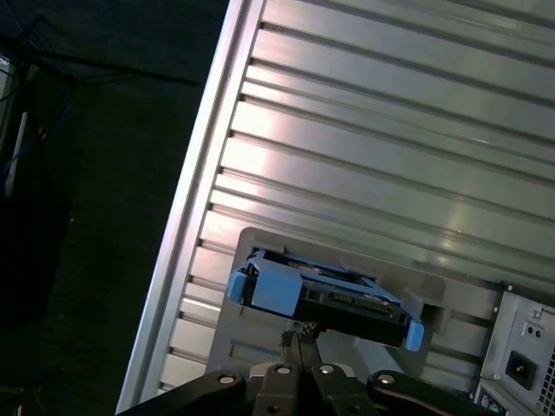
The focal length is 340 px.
closest to cam between the point at [325, 295] and point [512, 308]? the point at [325, 295]
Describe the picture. A robot gripper is at a blue and black part over a grey plate on a ridged metal surface, with a metal box with a power socket at the lower right.
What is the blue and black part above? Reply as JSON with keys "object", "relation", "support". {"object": "blue and black part", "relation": "above", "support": "grey plate"}
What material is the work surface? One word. Metal
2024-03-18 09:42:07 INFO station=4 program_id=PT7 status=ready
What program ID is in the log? The program ID in the log is PT7.
